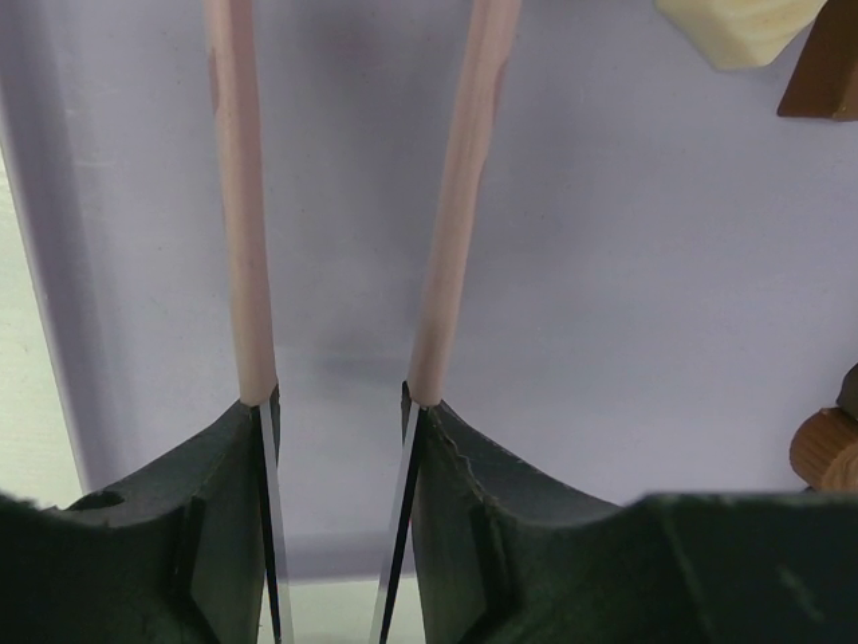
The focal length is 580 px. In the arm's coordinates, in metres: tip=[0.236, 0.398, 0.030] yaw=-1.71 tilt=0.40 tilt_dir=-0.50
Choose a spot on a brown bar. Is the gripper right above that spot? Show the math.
Brown bar: at (855, 73)
Going straight down, the gripper lands at: (330, 352)
Offset right in the image ≈ 0.116 m
Offset up in the image ≈ 0.074 m
Image right, in the arm's axes = (cos(yaw), sin(yaw)) = (cos(-1.71), sin(-1.71)) = (-0.139, -0.990)
Image up, in the arm's axes = (-sin(yaw), cos(yaw)) = (0.990, -0.139)
Move = offset right × image right + offset up × image up = 0.116 × (-0.139, -0.990) + 0.074 × (0.990, -0.139) = (0.057, -0.125) m
New position = tip + move = (0.236, 0.398) + (0.057, -0.125) = (0.293, 0.273) m
Length of the move = √(0.057² + (-0.125)²) = 0.137 m
Lined up (within 0.02 m)? 0.137 ≥ 0.02, so no
